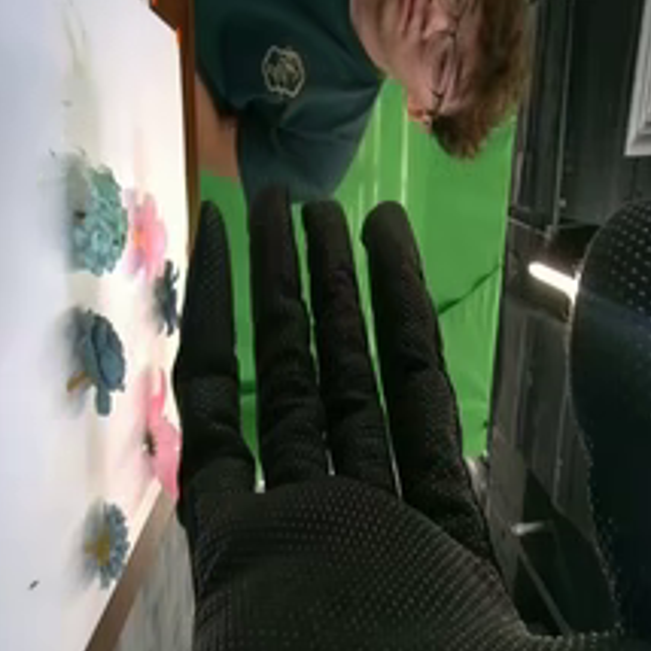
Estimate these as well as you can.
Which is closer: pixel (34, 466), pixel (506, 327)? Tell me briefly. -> Pixel (34, 466), I think.
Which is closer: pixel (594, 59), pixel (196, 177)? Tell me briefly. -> Pixel (196, 177), I think.
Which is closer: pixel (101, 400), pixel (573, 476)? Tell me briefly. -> Pixel (101, 400), I think.
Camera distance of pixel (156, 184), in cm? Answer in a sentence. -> That's 37.8cm.
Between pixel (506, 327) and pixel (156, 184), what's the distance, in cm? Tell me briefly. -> Straight line: 305.2cm.
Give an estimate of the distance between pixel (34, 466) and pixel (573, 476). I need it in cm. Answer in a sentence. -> The distance is about 273.6cm.
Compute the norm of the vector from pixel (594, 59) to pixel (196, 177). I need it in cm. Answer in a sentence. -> That's roughly 279.9cm.
